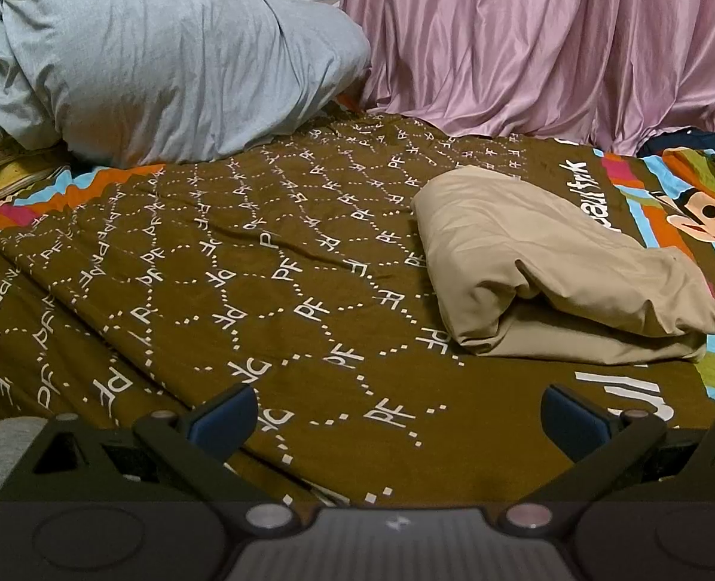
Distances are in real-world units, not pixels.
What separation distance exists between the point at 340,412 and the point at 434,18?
1318 mm

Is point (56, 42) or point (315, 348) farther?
point (56, 42)

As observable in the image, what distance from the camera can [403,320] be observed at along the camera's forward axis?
1.189 ft

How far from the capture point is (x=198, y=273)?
0.418m

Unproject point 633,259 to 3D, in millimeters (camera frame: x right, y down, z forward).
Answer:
(275, -30, 380)

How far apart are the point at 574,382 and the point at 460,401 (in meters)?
0.091

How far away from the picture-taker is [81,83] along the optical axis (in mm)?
563

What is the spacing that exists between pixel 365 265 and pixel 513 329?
0.179 metres

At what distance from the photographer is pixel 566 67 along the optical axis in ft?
3.761

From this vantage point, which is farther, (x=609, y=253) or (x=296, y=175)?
(x=296, y=175)

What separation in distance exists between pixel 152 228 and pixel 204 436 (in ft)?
1.566

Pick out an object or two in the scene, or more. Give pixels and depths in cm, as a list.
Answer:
- beige garment (551, 272): 30.1 cm
- large grey bundled duvet (156, 51): 63.3 cm
- patterned bed cover (216, 284): 39.8 cm

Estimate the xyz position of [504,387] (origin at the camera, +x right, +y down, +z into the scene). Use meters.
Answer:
(0.098, 0.066, 0.284)

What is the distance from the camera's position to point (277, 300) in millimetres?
383

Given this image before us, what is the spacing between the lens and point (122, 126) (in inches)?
26.43

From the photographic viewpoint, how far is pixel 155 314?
33.3 centimetres

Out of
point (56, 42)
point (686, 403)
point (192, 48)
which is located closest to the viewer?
point (686, 403)

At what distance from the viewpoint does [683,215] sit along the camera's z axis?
2.339ft
